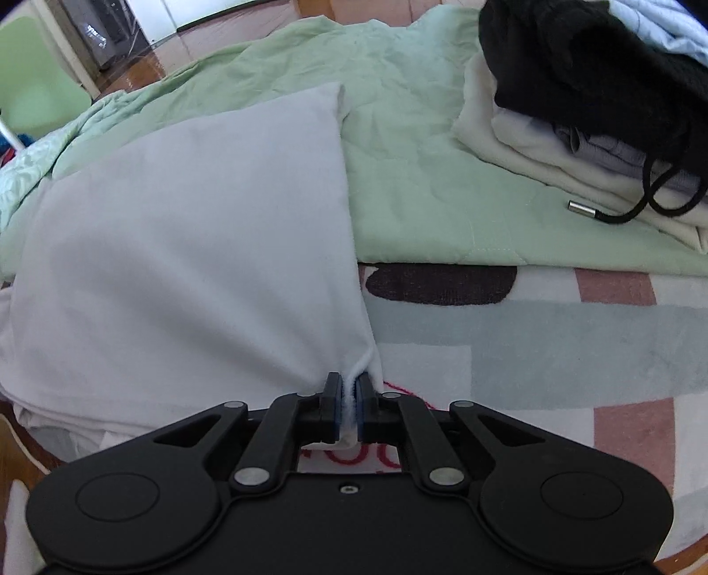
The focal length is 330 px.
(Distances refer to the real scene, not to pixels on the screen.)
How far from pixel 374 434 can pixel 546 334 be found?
130mm

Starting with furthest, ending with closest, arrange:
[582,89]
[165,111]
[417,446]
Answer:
[165,111]
[582,89]
[417,446]

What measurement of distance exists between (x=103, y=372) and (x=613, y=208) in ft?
1.163

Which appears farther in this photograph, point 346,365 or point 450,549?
point 346,365

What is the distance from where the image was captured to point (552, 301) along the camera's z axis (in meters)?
0.170

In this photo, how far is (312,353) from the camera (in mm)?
150

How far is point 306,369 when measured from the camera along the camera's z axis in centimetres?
14.8

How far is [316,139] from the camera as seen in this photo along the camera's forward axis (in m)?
0.198

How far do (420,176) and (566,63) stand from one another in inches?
5.08

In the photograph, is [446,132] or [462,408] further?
[446,132]

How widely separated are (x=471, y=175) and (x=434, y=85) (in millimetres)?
128

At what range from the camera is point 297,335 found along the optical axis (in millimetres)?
153

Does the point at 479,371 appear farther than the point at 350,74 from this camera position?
No

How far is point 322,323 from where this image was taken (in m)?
0.153

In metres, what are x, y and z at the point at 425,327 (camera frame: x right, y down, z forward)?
(0.044, 0.013, 0.178)

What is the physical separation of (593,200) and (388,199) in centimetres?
15.1

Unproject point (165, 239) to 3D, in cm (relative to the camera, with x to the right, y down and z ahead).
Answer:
(-11.0, -4.0, 17.5)

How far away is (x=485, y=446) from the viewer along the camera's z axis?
0.063m

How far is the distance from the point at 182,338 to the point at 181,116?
0.317 m

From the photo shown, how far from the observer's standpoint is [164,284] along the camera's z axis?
0.535 feet

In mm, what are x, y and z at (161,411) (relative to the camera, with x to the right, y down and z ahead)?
(-98, 56, 147)

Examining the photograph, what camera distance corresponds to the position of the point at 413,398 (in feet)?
0.311

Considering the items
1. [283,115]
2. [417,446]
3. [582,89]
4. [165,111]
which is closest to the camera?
[417,446]
